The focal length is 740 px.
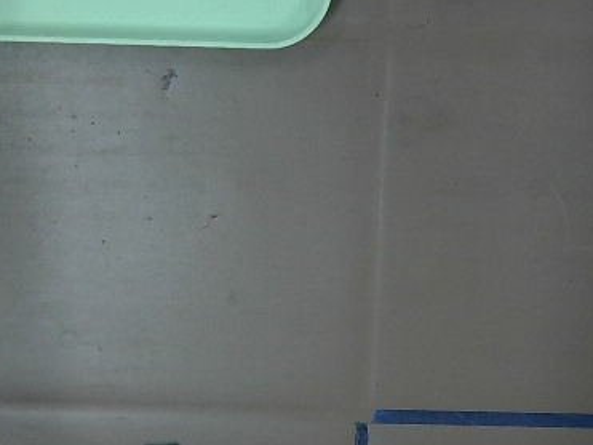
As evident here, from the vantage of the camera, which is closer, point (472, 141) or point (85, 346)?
point (472, 141)

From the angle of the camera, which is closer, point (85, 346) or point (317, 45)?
point (317, 45)

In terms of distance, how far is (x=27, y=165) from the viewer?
430mm

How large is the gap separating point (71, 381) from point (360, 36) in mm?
273

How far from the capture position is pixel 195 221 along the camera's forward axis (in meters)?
0.434

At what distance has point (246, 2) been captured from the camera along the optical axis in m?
0.395

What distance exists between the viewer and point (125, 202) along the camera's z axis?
433mm

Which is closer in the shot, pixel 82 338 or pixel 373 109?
pixel 373 109

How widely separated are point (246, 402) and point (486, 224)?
18.3cm

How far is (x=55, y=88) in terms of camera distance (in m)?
0.416

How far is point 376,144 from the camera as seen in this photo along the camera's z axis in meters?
0.414

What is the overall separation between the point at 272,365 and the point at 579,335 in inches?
7.36

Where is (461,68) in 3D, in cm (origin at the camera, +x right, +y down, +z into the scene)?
(9.0, -8.4, 39.8)

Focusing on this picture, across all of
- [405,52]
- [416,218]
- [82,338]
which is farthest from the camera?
[82,338]

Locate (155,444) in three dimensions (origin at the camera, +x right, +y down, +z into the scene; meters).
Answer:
(-0.090, 0.143, 0.492)

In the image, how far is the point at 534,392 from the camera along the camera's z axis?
454mm

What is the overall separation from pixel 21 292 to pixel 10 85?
0.122m

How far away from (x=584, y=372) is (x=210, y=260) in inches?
9.34

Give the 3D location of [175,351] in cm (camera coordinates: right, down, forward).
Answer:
(-7.3, 7.8, 46.0)

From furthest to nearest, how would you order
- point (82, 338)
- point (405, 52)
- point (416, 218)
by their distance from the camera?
point (82, 338), point (416, 218), point (405, 52)

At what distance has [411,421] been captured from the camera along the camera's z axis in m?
0.465

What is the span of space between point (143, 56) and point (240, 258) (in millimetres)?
126

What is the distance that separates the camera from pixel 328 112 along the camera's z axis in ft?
1.346
